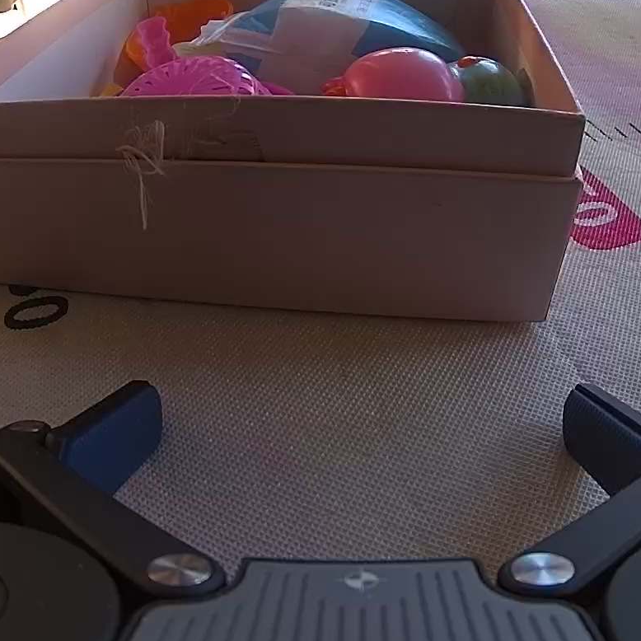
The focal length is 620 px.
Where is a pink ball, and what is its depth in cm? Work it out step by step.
Position in the image: (395, 72)
Endpoints: (347, 70), (456, 76)
Span in the image = sqrt((456 - 347)^2 + (76 - 70)^2) = 109 px
True span: about 3.6 cm
Depth = focal length * true span / span in the image = 620 * 3.6 / 109 = 20.5 cm
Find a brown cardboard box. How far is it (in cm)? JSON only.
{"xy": [268, 202], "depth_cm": 15.7}
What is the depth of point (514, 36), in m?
0.233
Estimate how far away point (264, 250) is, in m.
0.167
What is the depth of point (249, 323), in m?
0.179
